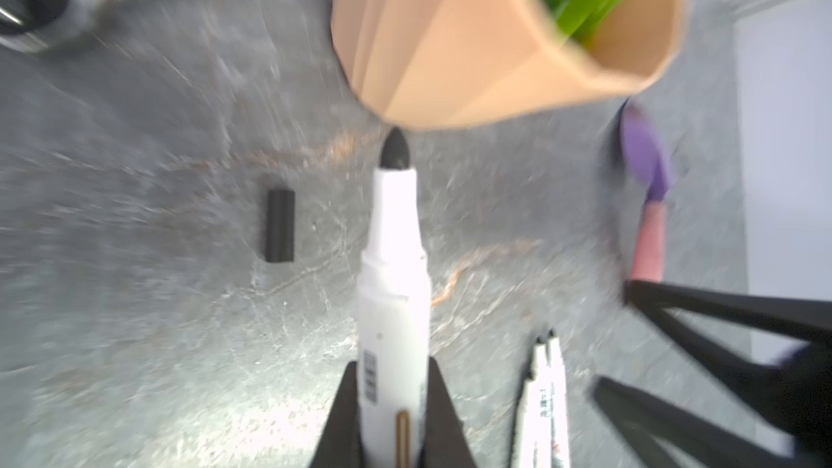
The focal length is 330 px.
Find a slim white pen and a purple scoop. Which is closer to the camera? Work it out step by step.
Slim white pen: at (404, 327), depth ≈ 5.5 cm
Purple scoop: at (645, 154), depth ≈ 32.2 cm
Comparison: 5.5 < 32.2
Answer: slim white pen
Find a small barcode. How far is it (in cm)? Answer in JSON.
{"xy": [369, 357], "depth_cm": 5.7}
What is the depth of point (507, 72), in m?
0.109
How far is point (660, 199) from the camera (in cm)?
31.8
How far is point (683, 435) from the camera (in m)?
0.104
